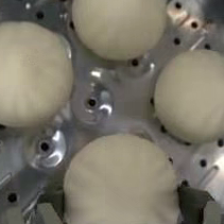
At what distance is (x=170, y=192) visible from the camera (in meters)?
0.233

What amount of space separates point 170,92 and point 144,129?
0.040m

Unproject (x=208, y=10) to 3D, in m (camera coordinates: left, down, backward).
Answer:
(-0.081, -0.085, -0.294)

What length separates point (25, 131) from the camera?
26.3 centimetres

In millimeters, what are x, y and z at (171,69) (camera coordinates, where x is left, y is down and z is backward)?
(-44, -31, -259)

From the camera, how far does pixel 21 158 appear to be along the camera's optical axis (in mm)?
260

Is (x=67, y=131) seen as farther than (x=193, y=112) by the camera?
Yes

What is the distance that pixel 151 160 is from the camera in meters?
0.239

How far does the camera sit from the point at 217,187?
0.920ft

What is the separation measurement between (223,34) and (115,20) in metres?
0.105

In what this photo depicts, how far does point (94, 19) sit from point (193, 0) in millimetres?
99

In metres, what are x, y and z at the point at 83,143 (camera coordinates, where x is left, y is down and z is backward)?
(0.022, 0.024, -0.266)

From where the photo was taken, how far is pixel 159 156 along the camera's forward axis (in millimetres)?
243

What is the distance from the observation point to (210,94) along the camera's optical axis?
0.784 ft

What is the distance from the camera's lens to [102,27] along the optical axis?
0.797 ft

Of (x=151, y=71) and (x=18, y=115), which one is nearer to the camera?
(x=18, y=115)

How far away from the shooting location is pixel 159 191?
0.232m

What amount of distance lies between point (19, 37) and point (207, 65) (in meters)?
0.130

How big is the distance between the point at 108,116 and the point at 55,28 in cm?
8.3

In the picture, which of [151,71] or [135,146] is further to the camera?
[151,71]
